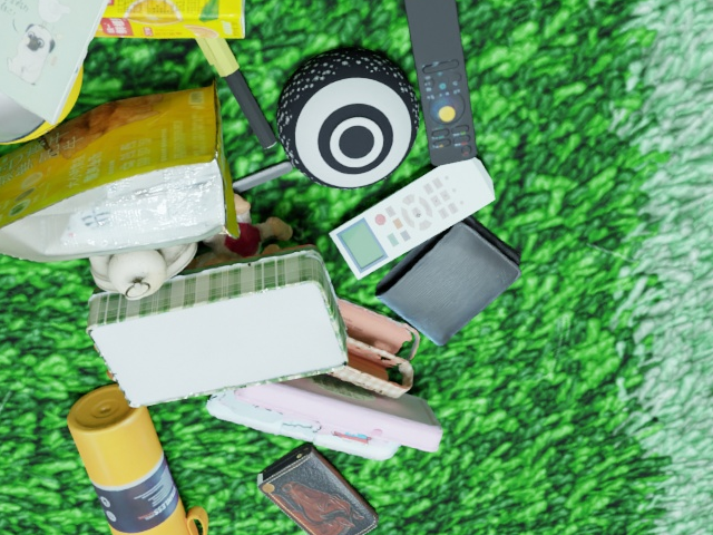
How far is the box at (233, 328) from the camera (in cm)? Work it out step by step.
Edges: (96, 351), (337, 304)
True size across the line of sight ~ 20.7 cm
Apparent size = sqrt((337 - 96)**2 + (351 - 304)**2) = 246 px
Focal length ~ 1020 px
Depth = focal length * true size / apparent size = 1020 * 20.7 / 246 = 85.8 cm
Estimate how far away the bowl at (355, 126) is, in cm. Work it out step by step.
Edges: (276, 117), (418, 117)
True size across the line of sight ~ 11.8 cm
Apparent size = 418 - 276 = 142 px
Depth = focal length * true size / apparent size = 1020 * 11.8 / 142 = 84.8 cm
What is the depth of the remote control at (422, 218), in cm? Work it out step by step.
Edges: (343, 257), (487, 170)
True size across the line of sight ~ 14.9 cm
Apparent size = sqrt((487 - 343)**2 + (257 - 170)**2) = 168 px
Depth = focal length * true size / apparent size = 1020 * 14.9 / 168 = 90.5 cm
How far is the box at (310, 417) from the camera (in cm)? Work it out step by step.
Edges: (212, 396), (439, 448)
True size across the line of sight ~ 22.1 cm
Apparent size = sqrt((439 - 212)**2 + (448 - 396)**2) = 233 px
Depth = focal length * true size / apparent size = 1020 * 22.1 / 233 = 96.7 cm
